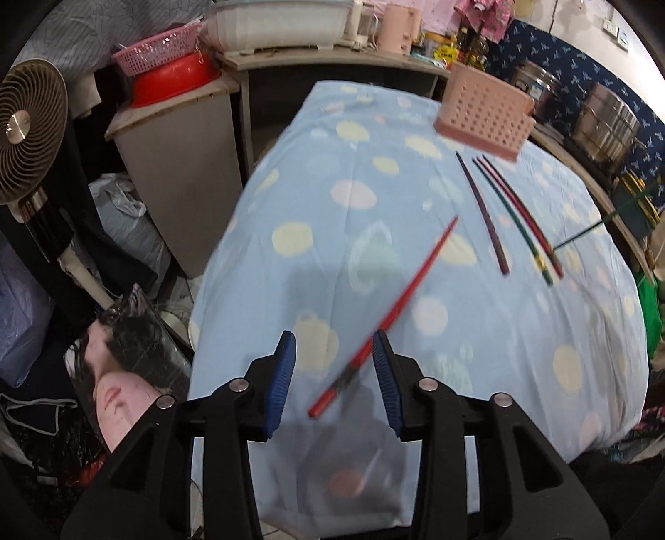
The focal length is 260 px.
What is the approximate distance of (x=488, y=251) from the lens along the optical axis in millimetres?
236

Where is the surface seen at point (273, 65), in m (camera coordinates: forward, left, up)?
(0.451, 0.142, 0.483)

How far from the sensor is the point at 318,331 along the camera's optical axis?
0.546 feet

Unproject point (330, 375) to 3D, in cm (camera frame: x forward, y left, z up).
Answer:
(15.0, 0.2, -6.6)

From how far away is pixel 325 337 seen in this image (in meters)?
0.165

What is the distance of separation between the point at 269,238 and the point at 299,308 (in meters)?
0.069

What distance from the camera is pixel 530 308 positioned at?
0.200m

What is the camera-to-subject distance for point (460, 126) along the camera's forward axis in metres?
0.367

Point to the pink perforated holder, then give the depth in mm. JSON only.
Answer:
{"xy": [486, 121], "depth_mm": 342}

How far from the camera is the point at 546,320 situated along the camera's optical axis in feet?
0.632

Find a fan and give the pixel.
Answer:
(29,133)

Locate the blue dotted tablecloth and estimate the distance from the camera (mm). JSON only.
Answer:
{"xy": [374, 187], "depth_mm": 264}

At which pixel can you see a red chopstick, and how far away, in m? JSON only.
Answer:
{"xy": [401, 302], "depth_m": 0.185}

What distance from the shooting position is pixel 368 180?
10.63 inches

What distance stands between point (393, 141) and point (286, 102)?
742mm

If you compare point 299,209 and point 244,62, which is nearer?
point 299,209

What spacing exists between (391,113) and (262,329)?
430mm

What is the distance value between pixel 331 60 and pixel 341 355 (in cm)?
68.9

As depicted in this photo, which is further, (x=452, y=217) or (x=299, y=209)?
(x=452, y=217)

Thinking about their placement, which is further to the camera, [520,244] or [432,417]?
[520,244]

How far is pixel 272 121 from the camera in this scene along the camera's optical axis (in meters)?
0.879
